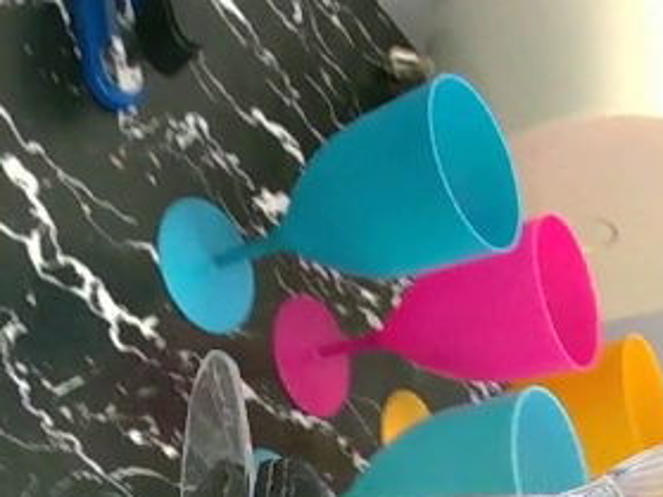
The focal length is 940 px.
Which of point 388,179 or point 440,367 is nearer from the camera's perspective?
point 388,179

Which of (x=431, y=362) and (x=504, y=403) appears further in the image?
(x=431, y=362)

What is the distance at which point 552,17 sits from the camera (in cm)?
60.8

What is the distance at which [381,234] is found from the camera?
0.418 metres

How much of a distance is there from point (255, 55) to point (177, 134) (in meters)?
0.111

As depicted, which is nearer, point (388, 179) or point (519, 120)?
point (388, 179)

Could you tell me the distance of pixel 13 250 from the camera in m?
0.408

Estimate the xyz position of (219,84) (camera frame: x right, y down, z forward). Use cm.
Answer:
(-6.7, -9.6, 56.9)

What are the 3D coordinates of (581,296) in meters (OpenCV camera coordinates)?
(0.137, 0.027, 0.520)

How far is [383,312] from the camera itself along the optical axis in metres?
0.657

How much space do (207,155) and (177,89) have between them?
0.131ft

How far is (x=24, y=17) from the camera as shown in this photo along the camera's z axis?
45.5 cm

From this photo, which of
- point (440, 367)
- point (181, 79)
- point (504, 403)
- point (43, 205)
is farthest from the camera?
point (181, 79)

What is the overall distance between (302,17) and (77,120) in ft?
0.824

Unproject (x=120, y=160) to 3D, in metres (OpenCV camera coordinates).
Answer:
(-0.108, -0.044, 0.481)

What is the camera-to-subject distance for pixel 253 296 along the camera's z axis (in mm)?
537

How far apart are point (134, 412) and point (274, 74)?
0.269 m

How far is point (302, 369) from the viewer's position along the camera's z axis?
0.557m

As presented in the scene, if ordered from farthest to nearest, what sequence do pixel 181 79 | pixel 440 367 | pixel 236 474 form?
pixel 181 79 → pixel 440 367 → pixel 236 474

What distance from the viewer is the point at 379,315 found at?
0.651 m

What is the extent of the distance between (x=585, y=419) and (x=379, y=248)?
195 millimetres

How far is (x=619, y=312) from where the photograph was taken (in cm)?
71.6

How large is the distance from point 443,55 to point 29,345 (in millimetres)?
400
